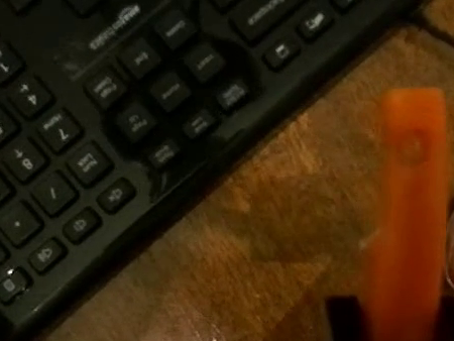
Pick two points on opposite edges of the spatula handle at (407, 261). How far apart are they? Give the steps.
True span ≈ 1.6 cm
Opposite edges: (365, 257), (445, 265)
Span in pixels = √((445 - 365)² + (265 - 257)²) = 80 px
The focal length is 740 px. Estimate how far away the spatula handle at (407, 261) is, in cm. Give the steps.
Distance = focal length · true span / span in pixels = 740 · 1.6 / 80 = 14.8 cm
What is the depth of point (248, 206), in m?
0.333
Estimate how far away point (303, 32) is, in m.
0.310
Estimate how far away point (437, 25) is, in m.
0.336
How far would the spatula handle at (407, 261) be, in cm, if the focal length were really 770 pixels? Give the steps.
Distance = focal length · true span / span in pixels = 770 · 1.6 / 80 = 15.4 cm
